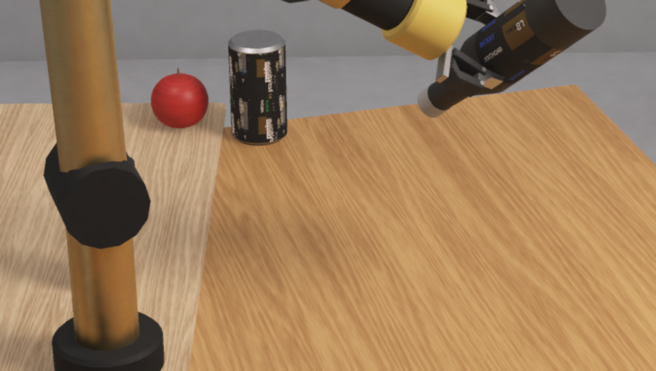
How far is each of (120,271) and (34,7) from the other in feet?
9.621

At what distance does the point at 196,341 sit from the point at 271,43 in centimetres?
46.9

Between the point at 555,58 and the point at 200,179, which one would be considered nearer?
the point at 200,179

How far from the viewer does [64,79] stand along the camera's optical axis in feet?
5.025

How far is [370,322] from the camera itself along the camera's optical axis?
5.775 feet

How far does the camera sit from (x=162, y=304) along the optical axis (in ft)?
5.884

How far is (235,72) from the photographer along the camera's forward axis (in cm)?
208.6

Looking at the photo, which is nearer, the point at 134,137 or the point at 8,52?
the point at 134,137

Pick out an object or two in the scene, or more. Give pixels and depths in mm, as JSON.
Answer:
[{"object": "can", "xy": [257, 87], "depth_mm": 2083}]

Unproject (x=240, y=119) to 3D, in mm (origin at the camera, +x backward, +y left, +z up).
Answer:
(-2108, 101, 77)

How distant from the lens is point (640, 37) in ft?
14.818

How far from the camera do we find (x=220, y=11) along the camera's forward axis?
14.665 feet

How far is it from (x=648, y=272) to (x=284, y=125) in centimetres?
49.6

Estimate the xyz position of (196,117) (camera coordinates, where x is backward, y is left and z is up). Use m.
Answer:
(-2.140, 0.155, 0.080)

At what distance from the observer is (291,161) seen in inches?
81.93

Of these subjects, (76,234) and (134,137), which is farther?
(134,137)

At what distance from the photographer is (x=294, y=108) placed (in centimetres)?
424.9

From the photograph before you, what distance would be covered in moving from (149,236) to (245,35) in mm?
306
